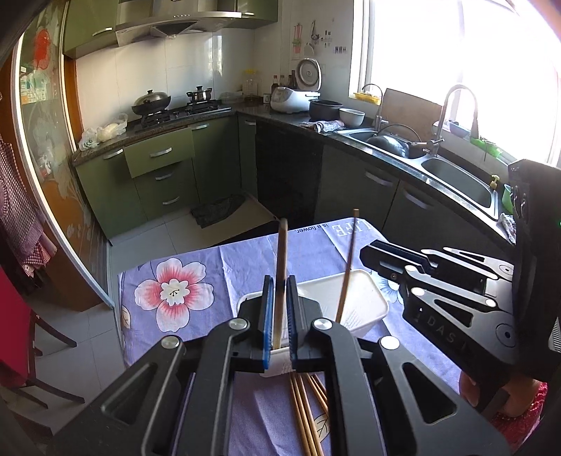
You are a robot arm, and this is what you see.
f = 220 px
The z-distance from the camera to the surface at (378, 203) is 32 inches.
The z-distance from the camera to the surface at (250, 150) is 59 inches.
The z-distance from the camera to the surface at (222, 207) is 70 inches.
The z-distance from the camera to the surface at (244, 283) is 16 inches.
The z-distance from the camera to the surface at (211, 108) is 57 inches.
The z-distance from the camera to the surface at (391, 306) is 14 inches.
